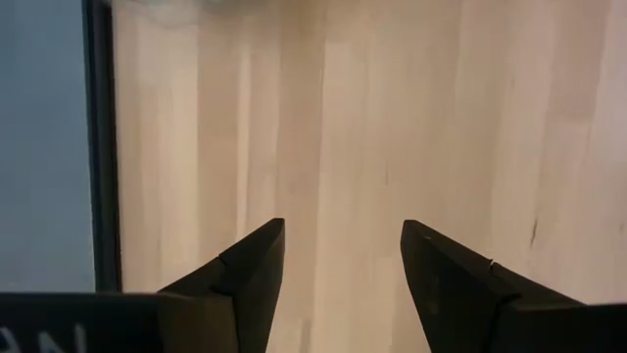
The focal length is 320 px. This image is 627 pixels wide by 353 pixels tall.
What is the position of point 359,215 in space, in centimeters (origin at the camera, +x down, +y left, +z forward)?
(4.0, -4.8, 35.7)

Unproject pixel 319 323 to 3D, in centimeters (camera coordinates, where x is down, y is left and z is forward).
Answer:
(17.0, -0.4, 37.7)

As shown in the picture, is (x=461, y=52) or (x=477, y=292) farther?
(x=461, y=52)

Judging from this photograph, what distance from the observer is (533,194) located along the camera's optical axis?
1.108ft

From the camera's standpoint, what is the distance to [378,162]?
0.348m

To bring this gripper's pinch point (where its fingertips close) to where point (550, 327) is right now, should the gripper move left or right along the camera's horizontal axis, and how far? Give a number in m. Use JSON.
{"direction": "right", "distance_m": 0.024}

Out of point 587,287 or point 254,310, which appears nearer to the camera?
point 254,310

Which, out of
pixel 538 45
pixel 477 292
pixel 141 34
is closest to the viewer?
pixel 477 292

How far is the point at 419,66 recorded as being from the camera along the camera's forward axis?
0.331 m

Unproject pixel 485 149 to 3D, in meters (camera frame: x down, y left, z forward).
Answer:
(-0.032, -0.180, 0.336)

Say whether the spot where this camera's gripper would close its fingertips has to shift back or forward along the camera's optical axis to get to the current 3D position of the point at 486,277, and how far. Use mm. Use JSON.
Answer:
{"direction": "back", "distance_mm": 45}

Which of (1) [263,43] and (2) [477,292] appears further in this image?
(1) [263,43]

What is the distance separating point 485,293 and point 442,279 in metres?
0.016

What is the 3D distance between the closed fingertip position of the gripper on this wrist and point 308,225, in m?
0.257

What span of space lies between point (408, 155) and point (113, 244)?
14.20 inches

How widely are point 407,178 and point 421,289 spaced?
0.885 ft

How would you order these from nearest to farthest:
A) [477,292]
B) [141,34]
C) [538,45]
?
[477,292] < [538,45] < [141,34]

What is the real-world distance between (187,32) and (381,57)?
213 millimetres

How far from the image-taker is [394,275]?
1.189 feet

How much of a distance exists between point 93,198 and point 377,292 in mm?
347

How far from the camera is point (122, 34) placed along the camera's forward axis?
0.351 meters

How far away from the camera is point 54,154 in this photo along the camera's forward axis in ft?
1.199

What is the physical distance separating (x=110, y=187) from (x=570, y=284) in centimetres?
53.4

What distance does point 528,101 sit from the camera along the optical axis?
326 mm

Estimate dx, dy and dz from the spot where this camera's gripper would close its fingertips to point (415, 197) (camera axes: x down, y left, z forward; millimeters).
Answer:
(0, -100, 240)

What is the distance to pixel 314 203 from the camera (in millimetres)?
360

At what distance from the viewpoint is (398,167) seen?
0.347m
